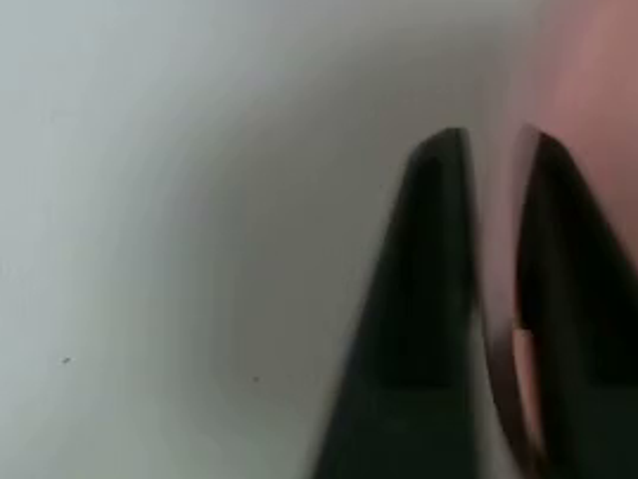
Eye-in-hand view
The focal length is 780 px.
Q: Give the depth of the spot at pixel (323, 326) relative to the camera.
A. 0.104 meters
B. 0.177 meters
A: B
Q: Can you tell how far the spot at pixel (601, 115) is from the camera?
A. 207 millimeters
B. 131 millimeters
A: B
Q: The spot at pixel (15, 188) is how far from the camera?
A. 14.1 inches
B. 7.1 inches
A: B
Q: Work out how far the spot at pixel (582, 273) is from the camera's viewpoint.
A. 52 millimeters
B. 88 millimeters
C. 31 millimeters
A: B
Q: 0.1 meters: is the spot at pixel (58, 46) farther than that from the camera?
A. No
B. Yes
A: B
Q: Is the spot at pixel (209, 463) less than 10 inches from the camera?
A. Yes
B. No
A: A
